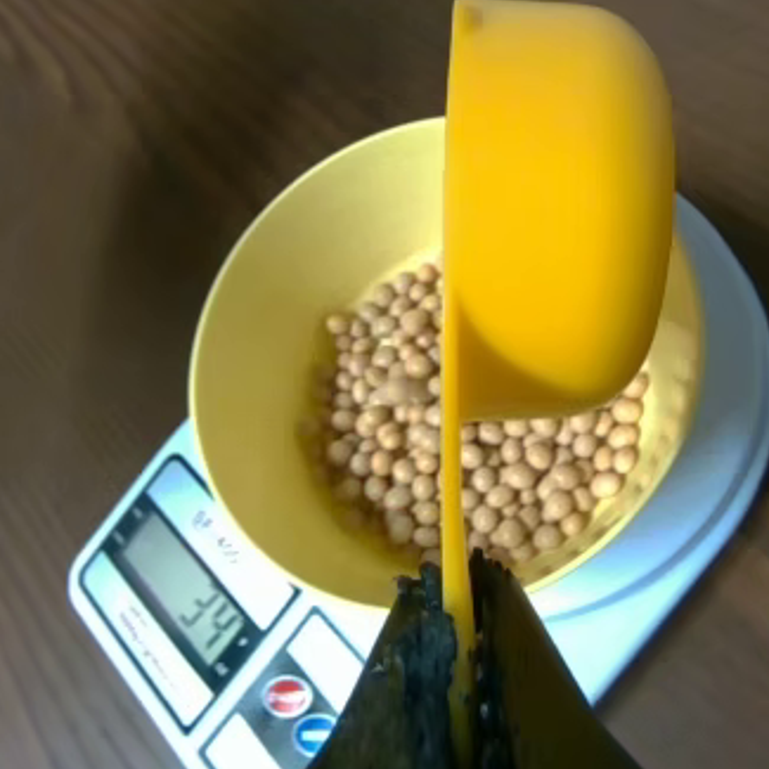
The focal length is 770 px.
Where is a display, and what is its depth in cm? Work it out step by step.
Position in the image: (190, 595)
Edges: (159, 605), (204, 569)
Apparent span = sqrt((204 - 159)^2 + (605 - 569)^2) = 58 px
True span ≈ 1.9 cm
Distance from the camera = focal length * true span / apparent span = 770 * 1.9 / 58 = 25.2 cm
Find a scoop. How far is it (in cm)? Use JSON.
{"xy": [557, 107], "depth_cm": 10.8}
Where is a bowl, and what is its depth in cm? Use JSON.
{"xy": [346, 228], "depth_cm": 21.1}
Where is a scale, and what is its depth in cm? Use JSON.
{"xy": [237, 651], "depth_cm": 22.7}
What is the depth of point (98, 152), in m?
0.35
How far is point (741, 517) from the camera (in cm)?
20.3
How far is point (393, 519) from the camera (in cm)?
19.7
